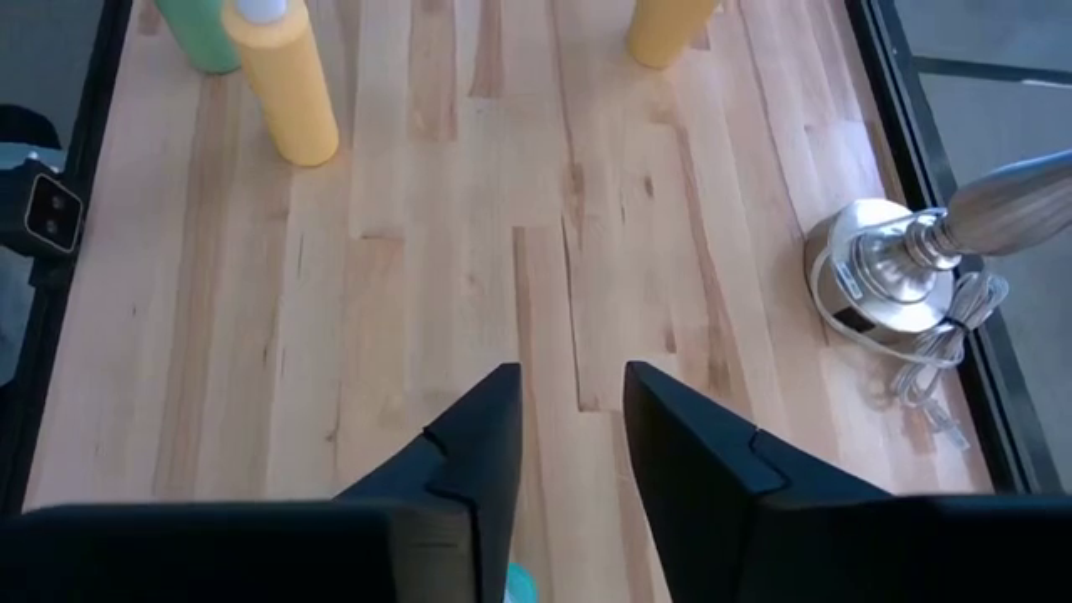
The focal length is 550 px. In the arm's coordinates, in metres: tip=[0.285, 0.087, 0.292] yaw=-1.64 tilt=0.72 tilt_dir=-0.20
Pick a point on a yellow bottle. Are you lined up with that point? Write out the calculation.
Yellow bottle: at (295, 82)
Where the gripper would land if lowered vertically: (498, 467)
Offset right in the picture ≈ -0.145 m
Offset up in the picture ≈ 0.232 m
Picture right, in the arm's axes = (cos(yaw), sin(yaw)) = (cos(-1.64), sin(-1.64)) = (-0.069, -0.998)
Picture up, in the arm's axes = (-sin(yaw), cos(yaw)) = (0.998, -0.069)
Move = offset right × picture right + offset up × picture up = -0.145 × (-0.069, -0.998) + 0.232 × (0.998, -0.069) = (0.242, 0.129) m
Target = tip + move = (0.285, 0.087) + (0.242, 0.129) = (0.527, 0.216) m
Distance to move = √(0.242² + 0.129²) = 0.274 m
Lined up (within 0.02 m)? 0.274 ≥ 0.02, so no
